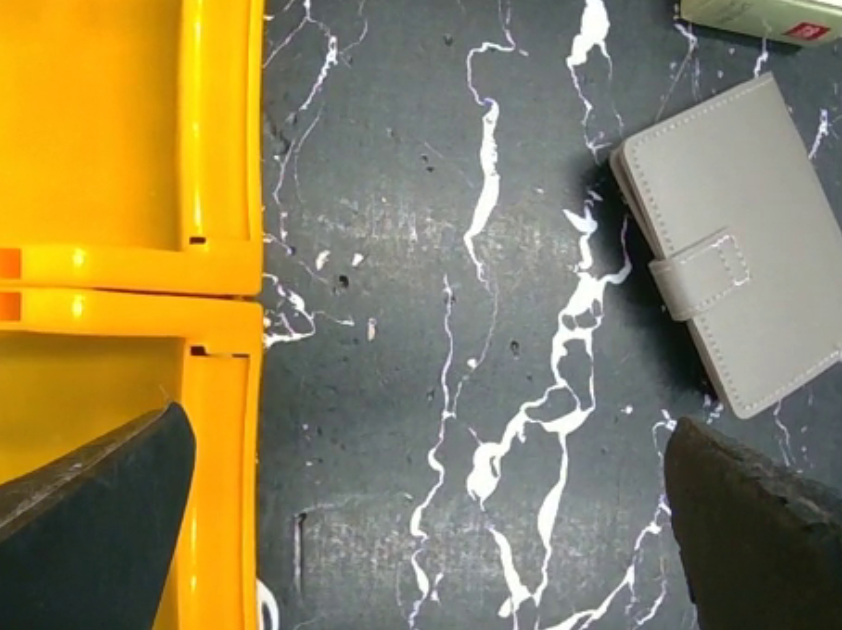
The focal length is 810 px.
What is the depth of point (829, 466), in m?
0.310
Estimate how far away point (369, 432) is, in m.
0.273
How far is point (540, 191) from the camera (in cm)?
28.5
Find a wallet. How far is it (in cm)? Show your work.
Position in the image: (752, 267)
Endpoints: (685, 111), (804, 383)
Size in the image = √((804 − 685)² + (383 − 111)²) = 297 px
Real size ≈ 10.3 cm
Distance from the camera = focal length × real size / size in the image = 810 × 10.3 / 297 = 28.1 cm
